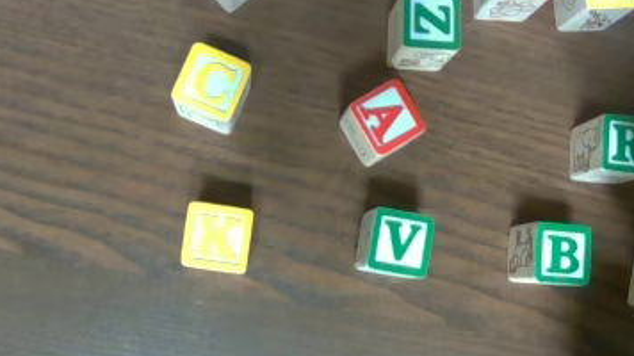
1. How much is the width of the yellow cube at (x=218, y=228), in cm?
Looks like 2.8 cm.
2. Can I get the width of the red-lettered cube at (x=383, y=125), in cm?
About 3.6 cm, judging by the image.
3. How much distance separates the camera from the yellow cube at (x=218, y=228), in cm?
It's roughly 26.7 cm from the lens.
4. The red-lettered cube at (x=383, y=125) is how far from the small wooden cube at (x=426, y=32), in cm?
Just about 5.2 cm.
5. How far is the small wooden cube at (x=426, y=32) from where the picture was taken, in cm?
Its depth is about 28.3 cm.
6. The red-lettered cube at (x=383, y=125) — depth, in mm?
It's roughly 278 mm from the lens.
